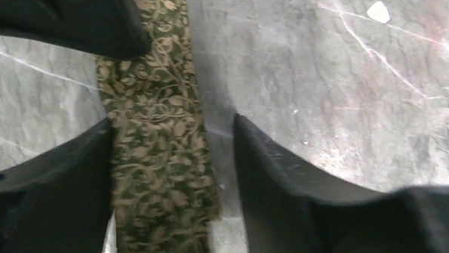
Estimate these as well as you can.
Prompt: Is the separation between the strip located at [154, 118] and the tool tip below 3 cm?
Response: yes

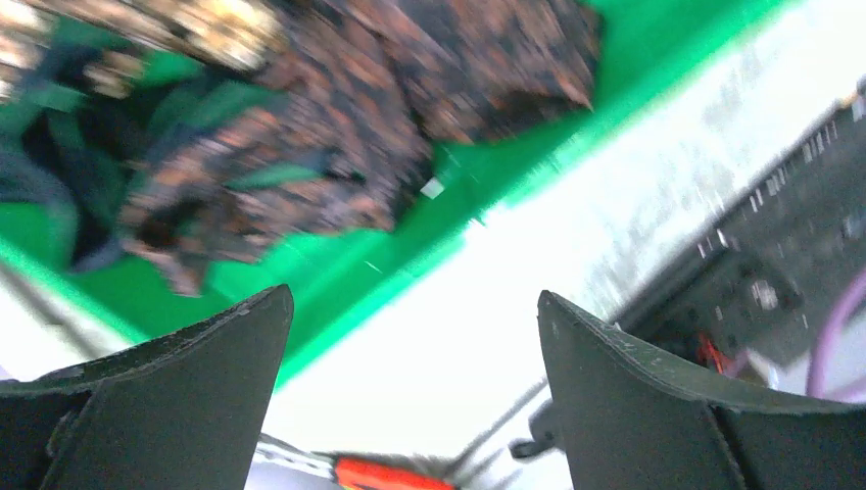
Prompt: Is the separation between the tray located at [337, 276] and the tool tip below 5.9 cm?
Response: no

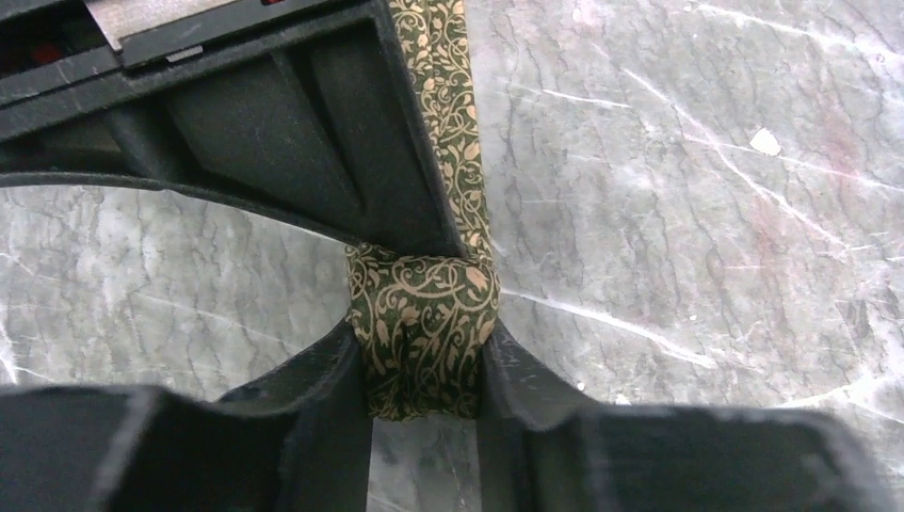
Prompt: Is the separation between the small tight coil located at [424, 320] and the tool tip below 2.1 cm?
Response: no

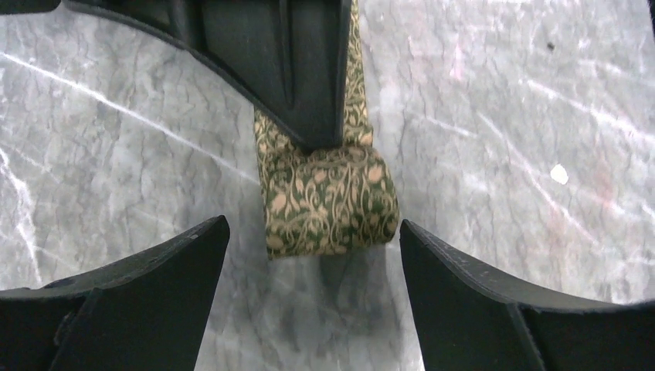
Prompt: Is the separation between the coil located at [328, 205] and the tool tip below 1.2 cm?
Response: no

